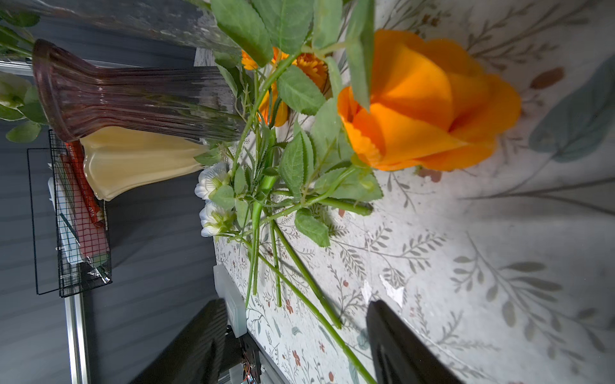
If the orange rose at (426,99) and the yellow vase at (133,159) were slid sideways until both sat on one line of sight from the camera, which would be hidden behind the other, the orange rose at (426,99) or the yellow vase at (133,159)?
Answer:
The yellow vase.
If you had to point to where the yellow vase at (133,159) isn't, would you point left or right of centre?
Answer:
Right.
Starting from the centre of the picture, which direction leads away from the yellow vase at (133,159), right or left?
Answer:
Right.
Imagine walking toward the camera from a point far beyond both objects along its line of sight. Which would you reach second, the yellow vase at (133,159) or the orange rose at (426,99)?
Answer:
The orange rose.
